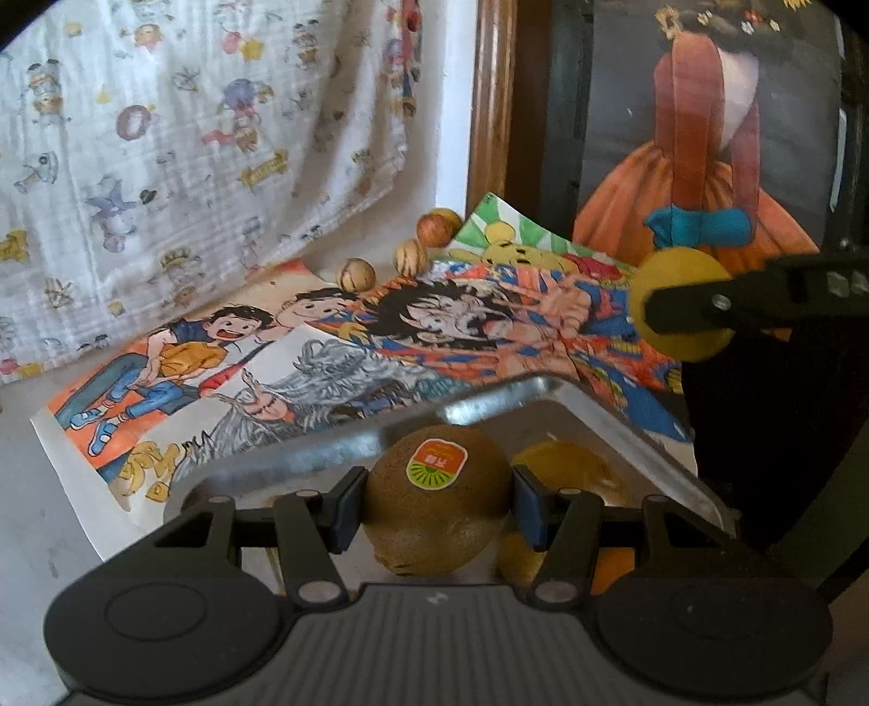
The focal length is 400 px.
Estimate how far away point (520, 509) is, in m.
0.123
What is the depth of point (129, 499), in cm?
19.4
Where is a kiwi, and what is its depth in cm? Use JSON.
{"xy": [429, 518], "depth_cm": 12.1}
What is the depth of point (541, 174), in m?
0.836
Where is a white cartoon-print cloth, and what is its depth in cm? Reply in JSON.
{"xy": [179, 145], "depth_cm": 28.2}
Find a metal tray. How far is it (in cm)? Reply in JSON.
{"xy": [520, 413], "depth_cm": 29.5}
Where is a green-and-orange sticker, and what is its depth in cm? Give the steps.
Location: (435, 464)
Edge pixels: (414, 453), (457, 476)
Span in the image = √((457 - 414)² + (476 - 453)²) = 49 px
True span ≈ 1.7 cm
Depth = focal length × true span / span in the image = 400 × 1.7 / 49 = 13.9 cm
